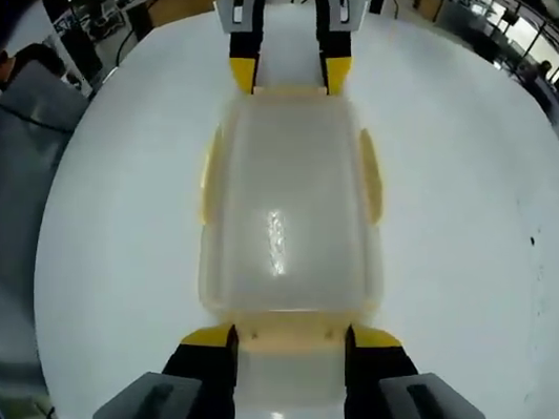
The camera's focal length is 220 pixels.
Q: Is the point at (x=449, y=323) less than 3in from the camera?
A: Nope.
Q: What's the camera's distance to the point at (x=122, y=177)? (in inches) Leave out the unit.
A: 6.4
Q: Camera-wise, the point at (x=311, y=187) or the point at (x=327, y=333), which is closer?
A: point at (x=327, y=333)
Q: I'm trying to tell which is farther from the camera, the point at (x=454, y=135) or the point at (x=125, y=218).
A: point at (x=454, y=135)
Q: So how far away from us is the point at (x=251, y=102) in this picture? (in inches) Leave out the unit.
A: 7.2
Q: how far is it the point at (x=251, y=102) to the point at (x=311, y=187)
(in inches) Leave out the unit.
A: 3.9
